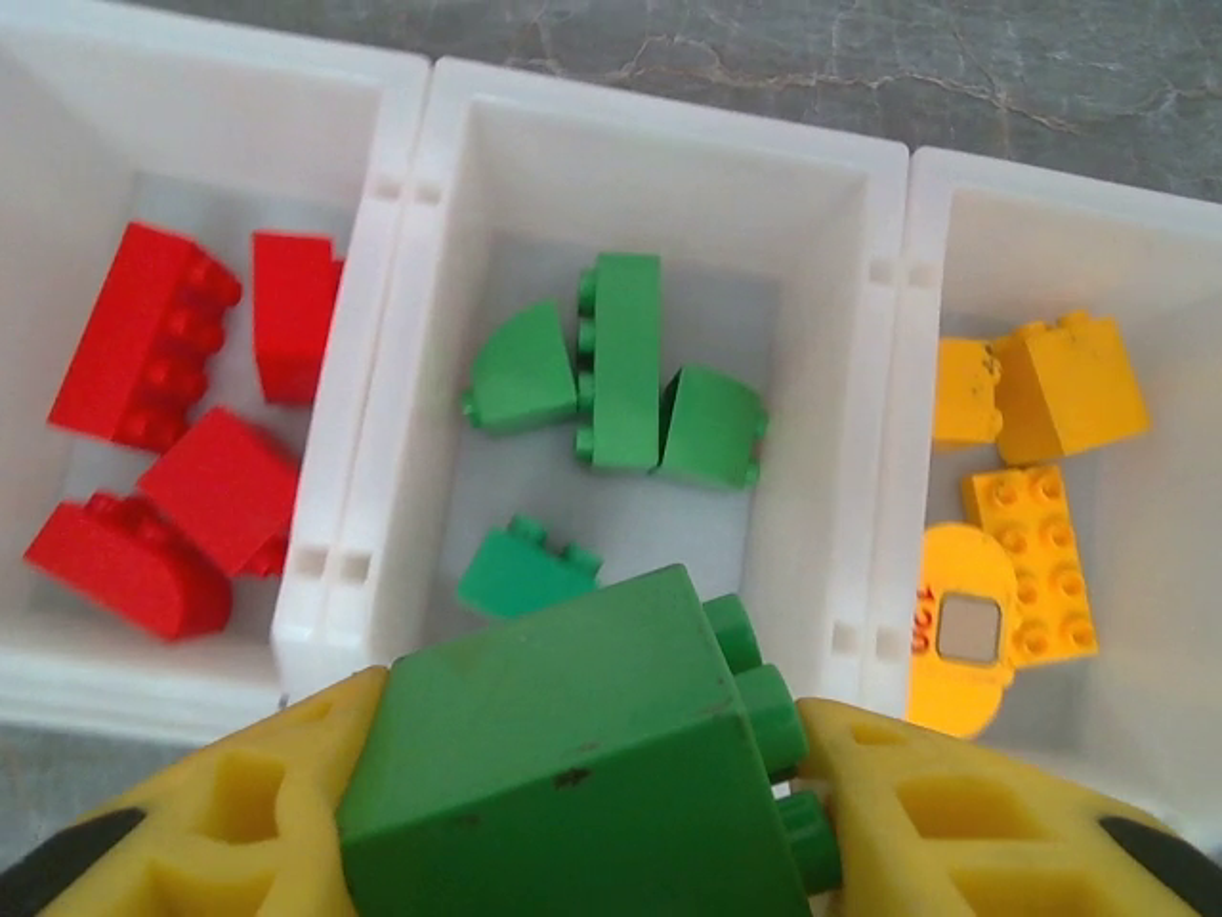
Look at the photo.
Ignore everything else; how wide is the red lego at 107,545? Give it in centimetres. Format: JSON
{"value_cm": 2.6}
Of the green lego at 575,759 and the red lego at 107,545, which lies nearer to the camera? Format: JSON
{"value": "green lego"}
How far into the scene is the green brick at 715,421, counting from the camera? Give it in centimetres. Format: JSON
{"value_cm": 22.5}
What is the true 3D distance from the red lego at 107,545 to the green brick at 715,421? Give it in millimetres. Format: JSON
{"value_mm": 174}
